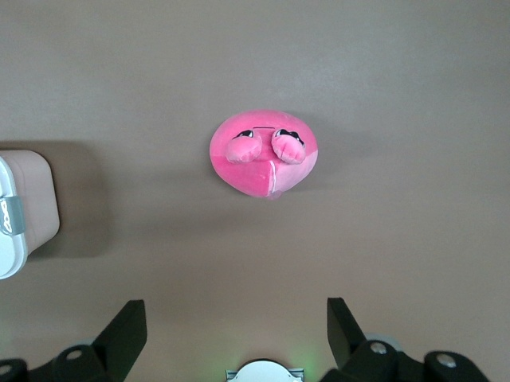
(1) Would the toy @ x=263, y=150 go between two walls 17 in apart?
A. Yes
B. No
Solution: A.
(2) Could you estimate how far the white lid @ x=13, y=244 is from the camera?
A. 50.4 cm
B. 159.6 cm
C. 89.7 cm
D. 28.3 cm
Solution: A.
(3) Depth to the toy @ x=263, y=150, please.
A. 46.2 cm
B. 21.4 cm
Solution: A.
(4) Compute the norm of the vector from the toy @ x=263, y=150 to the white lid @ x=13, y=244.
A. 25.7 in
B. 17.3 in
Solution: B.
